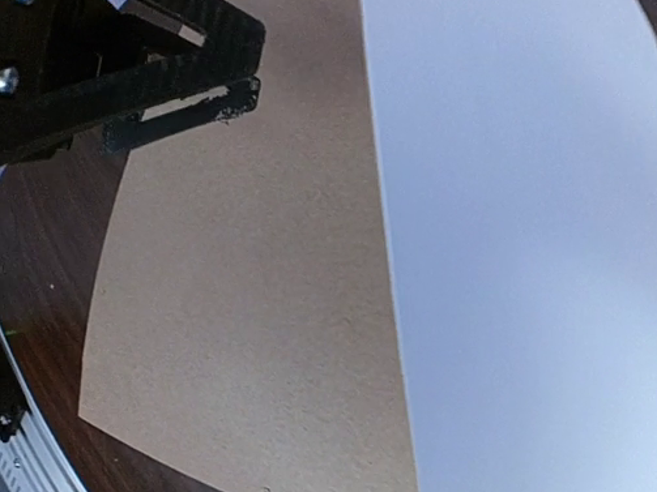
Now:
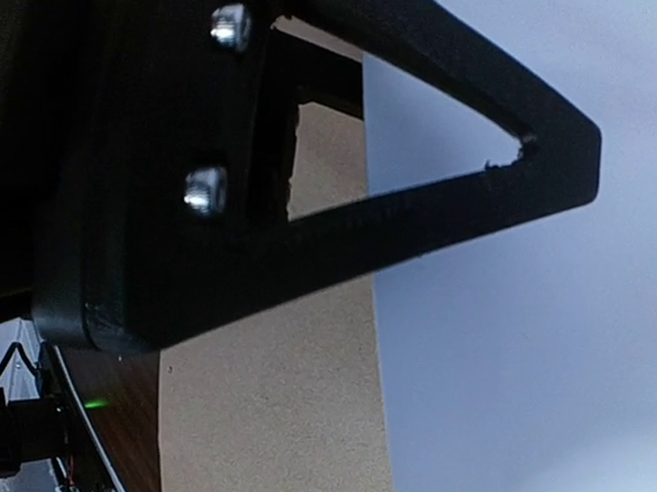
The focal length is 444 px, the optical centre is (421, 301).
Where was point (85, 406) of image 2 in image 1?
[7, 335]
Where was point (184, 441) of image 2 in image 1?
[108, 354]
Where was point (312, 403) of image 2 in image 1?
[223, 314]
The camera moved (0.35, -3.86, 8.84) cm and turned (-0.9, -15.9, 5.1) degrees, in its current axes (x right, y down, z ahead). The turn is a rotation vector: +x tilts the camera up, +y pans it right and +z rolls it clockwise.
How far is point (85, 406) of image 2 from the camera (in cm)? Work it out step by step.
Same point in image 1: (7, 335)
Lens distortion: too large to triangulate
Depth ≈ 33.2 cm
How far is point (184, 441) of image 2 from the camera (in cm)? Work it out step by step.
Same point in image 1: (108, 354)
Lens distortion: too large to triangulate
Depth ≈ 25.7 cm
